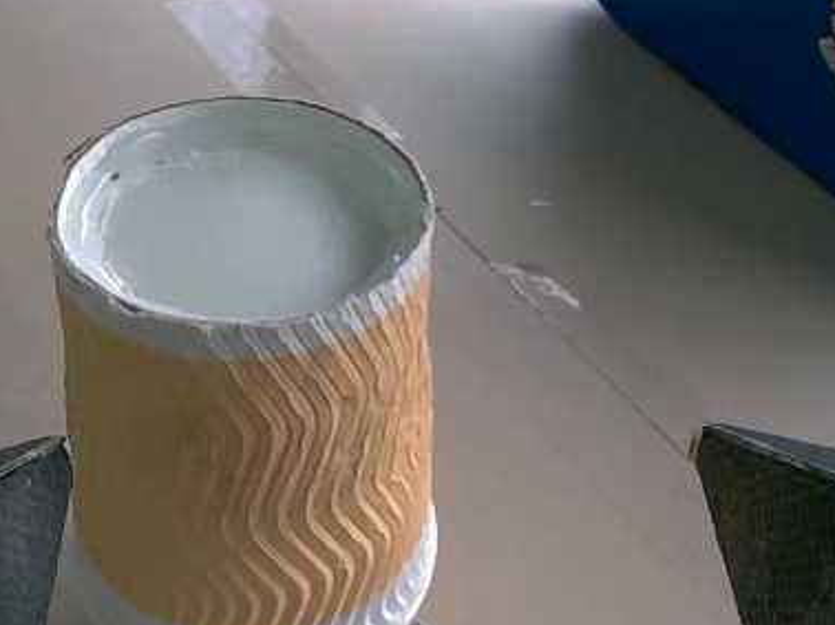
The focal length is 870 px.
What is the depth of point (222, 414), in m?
0.119
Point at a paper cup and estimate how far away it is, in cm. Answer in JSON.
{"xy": [241, 241], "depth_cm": 13.3}
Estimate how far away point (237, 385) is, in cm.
11.7
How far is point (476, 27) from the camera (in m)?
0.517
